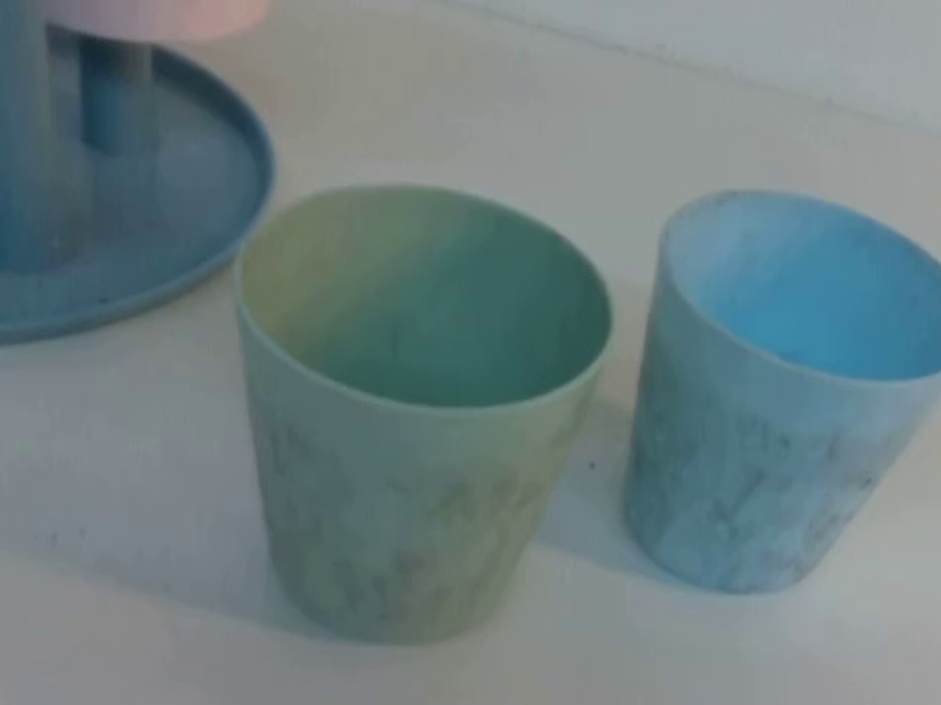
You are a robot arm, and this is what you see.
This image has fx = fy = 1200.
Can u tell how long the blue cup is
(Unit: mm) Tell me briefly. Answer: Roughly 104 millimeters.
Test: the blue cup width greater than 45 millimeters? Answer: Yes.
Could you estimate how far the blue cup is from the camera, in mm? Tell me briefly. Answer: 266 millimeters.
